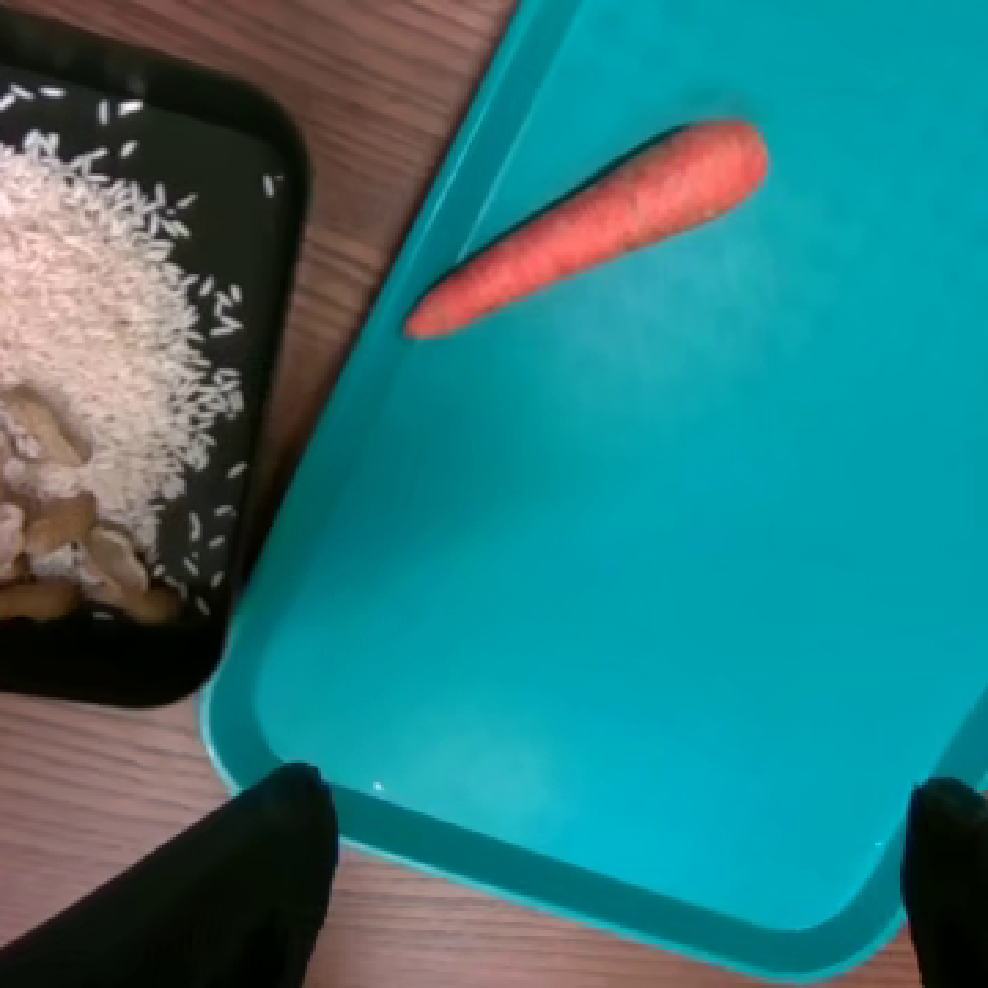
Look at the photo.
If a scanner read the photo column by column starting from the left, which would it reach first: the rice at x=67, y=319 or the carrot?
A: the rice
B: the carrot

A

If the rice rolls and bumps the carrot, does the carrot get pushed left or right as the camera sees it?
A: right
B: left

A

